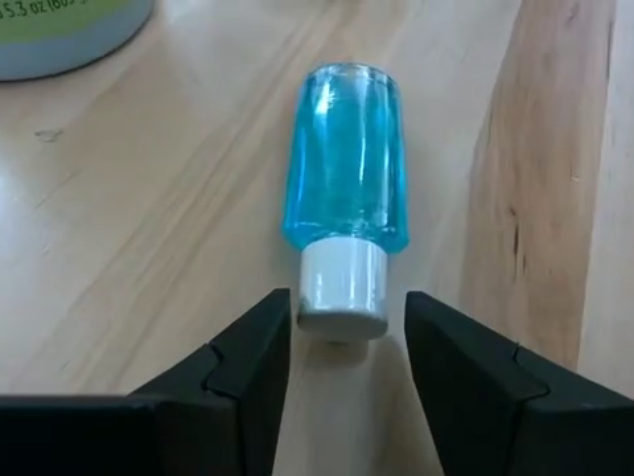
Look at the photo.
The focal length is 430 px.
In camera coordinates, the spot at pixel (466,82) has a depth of 174 millimetres.
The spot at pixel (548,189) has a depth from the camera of 148 millimetres.
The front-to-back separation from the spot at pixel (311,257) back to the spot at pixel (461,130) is 50 millimetres.
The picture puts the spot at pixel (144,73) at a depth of 162 millimetres.
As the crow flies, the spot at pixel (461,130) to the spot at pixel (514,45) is 64 millimetres.
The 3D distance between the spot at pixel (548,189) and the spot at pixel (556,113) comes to 41 millimetres.
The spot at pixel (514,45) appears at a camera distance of 191 millimetres.
